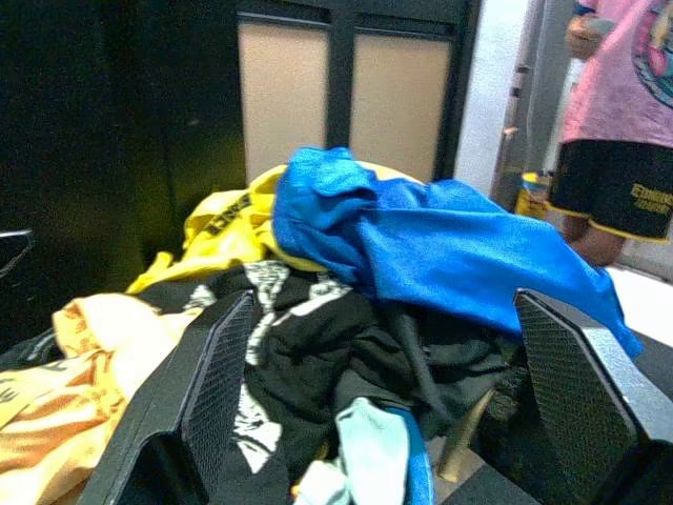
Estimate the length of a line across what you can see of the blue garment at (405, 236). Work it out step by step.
True size ≈ 27.6 cm
Edge pixels: (275, 199), (617, 297)
Size in pixels = √((617 - 275)² + (297 - 199)²) = 356 px
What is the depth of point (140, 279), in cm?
39.1
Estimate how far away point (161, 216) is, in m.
0.43
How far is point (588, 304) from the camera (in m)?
0.29
